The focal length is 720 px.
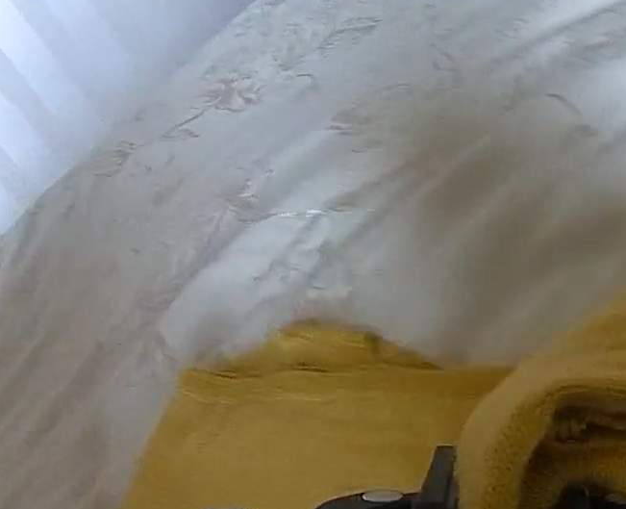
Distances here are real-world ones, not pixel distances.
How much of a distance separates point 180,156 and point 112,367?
258 millimetres

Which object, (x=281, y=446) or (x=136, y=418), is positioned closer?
(x=281, y=446)

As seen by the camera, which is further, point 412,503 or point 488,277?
point 488,277

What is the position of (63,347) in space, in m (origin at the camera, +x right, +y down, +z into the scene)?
(-0.220, 0.076, 0.597)

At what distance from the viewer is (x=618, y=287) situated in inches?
11.89

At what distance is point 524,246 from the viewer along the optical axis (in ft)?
1.16

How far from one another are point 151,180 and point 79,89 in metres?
0.89

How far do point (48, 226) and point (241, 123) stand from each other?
26.4cm

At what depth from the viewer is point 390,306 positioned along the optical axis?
1.265 feet

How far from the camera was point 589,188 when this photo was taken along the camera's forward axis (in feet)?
1.15

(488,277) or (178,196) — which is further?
(178,196)

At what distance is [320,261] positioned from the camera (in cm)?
44.8

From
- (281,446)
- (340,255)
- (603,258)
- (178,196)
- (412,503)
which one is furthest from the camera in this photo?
(178,196)

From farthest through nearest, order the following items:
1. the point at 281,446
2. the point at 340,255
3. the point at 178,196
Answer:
the point at 178,196
the point at 340,255
the point at 281,446

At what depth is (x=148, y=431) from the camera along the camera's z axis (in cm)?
43.7

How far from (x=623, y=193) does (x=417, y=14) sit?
1.106 feet

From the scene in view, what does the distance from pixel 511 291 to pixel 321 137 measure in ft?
0.82

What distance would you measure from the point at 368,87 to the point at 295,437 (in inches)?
12.33

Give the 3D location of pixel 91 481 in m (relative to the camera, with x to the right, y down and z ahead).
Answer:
(-0.152, 0.143, 0.443)

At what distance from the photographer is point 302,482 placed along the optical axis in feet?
1.08

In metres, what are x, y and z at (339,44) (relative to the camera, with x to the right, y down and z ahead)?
(0.019, -0.197, 0.659)

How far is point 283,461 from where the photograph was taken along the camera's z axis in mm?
346

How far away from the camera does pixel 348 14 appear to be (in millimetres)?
697
